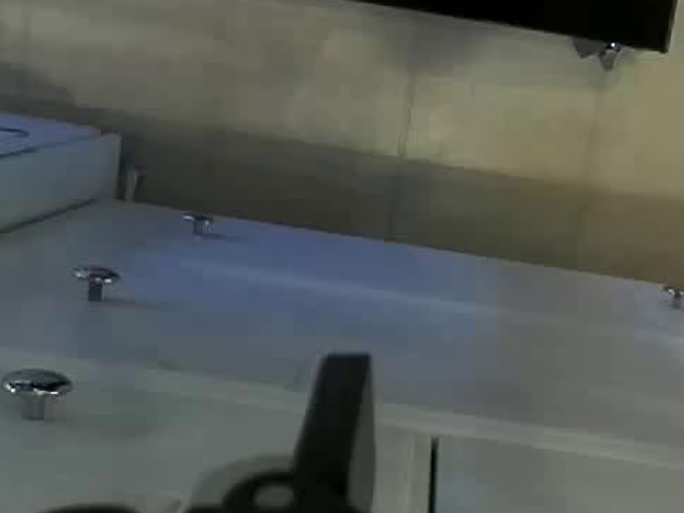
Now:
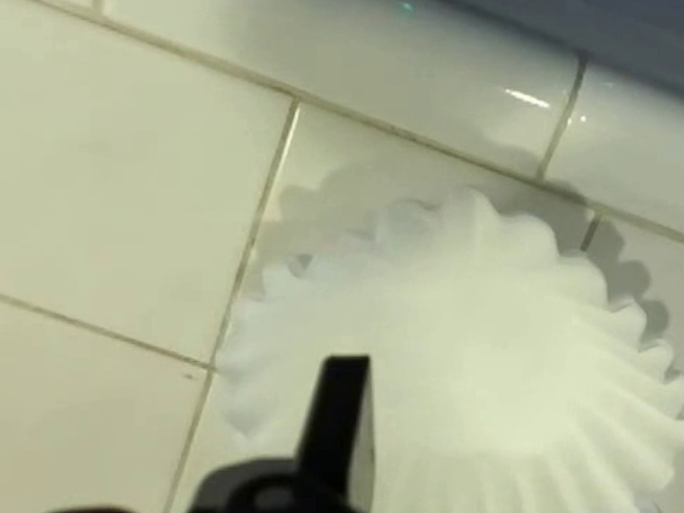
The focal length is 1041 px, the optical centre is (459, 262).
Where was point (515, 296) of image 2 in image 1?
out of view
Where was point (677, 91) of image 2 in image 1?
out of view
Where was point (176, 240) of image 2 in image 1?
out of view
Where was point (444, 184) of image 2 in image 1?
out of view
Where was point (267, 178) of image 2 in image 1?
out of view
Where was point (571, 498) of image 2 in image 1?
out of view
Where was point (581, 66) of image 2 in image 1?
out of view
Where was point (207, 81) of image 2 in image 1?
out of view
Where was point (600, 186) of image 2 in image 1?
out of view
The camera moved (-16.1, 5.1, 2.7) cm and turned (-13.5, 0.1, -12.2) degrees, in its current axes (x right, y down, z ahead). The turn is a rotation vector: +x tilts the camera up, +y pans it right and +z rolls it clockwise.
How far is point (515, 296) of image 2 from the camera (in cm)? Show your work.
Same point in image 1: out of view, so can't triangulate
Estimated depth ≈ 36.7 cm
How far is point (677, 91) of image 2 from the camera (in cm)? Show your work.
Same point in image 1: out of view, so can't triangulate
Estimated depth ≈ 35.6 cm
